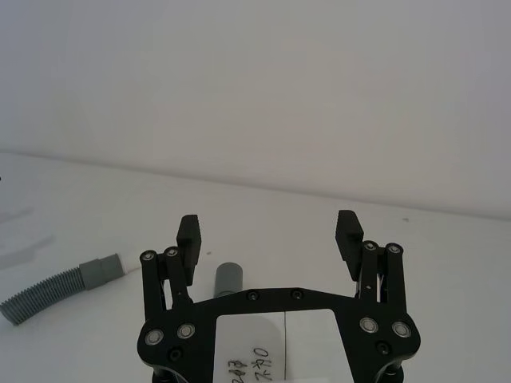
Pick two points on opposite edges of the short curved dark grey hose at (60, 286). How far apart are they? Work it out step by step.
Physical size ~ 2.5 cm
Opposite edges: (55, 275), (65, 298)
Size in the image = sqrt((65 - 55)**2 + (298 - 275)**2) = 25 px
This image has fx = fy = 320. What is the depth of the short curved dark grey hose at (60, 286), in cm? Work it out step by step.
Distance = focal length * physical size / size in the image = 320 * 2.5 / 25 = 32.0 cm
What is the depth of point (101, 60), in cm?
44.7
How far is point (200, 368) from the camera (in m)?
0.092
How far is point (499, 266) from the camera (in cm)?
37.0
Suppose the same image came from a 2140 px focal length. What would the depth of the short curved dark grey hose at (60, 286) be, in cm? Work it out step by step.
Distance = focal length * physical size / size in the image = 2140 * 2.5 / 25 = 214.0 cm
